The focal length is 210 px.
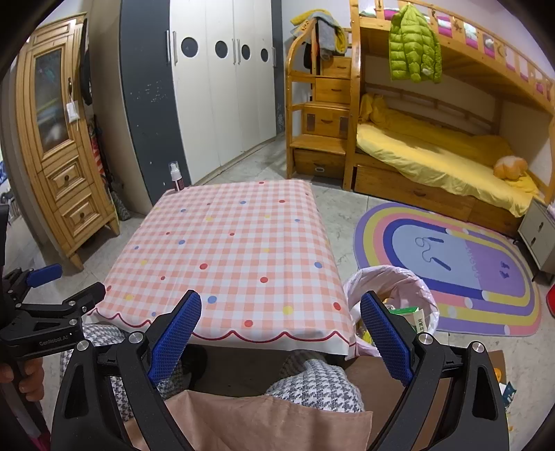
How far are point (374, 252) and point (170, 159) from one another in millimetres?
1333

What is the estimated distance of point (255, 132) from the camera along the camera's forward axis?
205.0cm

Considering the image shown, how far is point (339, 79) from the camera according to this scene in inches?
59.46

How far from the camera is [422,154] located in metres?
1.106

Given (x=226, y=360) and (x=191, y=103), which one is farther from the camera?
(x=191, y=103)

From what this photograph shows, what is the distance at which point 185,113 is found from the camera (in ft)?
3.876

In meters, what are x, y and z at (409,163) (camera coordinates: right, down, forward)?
(0.798, -0.448, 1.095)

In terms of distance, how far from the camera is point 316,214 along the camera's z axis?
508 millimetres

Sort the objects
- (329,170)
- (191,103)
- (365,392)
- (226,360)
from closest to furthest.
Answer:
(365,392)
(226,360)
(191,103)
(329,170)

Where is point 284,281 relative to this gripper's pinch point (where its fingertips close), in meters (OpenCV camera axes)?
(0.005, 0.035, 0.202)

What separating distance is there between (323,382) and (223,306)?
0.593 feet

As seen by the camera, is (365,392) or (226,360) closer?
(365,392)

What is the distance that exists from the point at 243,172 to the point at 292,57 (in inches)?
40.48

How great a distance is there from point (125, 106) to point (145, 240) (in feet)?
3.080

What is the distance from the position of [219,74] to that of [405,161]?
1.521m

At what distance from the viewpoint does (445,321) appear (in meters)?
0.624

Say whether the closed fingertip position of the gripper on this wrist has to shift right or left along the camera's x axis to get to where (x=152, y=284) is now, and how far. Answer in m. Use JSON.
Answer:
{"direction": "left", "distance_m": 0.229}

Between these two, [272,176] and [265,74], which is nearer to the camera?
[272,176]

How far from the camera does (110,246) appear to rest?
41.44 inches

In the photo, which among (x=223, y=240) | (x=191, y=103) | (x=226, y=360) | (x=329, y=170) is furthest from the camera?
(x=329, y=170)

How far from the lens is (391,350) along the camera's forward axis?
73mm

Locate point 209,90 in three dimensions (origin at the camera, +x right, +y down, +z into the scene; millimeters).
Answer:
(-537, -1102, 1285)

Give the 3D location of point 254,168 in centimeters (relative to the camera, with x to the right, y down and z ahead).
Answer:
(-22.7, -59.7, 181.8)

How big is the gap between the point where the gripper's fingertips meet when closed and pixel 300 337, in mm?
168

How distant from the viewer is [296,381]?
187mm

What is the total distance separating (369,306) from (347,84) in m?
2.070

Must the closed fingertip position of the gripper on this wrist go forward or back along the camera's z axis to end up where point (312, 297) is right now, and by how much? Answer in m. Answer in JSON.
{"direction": "forward", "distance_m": 0.178}
